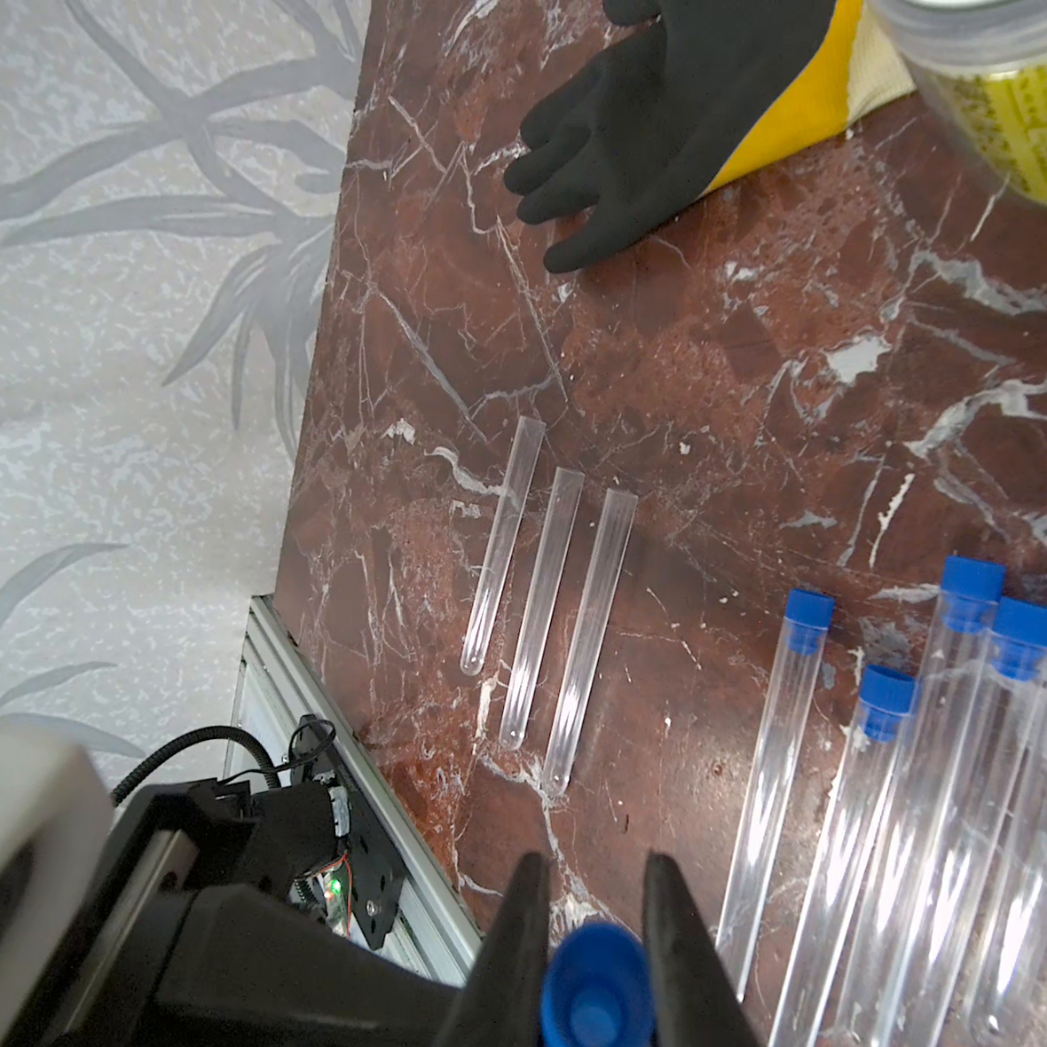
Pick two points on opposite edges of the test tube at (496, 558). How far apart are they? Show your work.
Actual span ≈ 15.0 cm
Edges: (466, 673), (533, 419)
Span in pixels = √((533 - 466)² + (673 - 419)²) = 263 px
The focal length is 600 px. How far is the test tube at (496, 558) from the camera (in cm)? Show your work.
Distance = focal length · actual span / span in pixels = 600 · 15.0 / 263 = 34.2 cm
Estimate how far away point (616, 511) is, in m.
0.288
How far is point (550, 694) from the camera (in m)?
0.323
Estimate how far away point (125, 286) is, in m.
0.541
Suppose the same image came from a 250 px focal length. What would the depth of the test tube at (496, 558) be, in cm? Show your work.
Distance = focal length · actual span / span in pixels = 250 · 15.0 / 263 = 14.3 cm
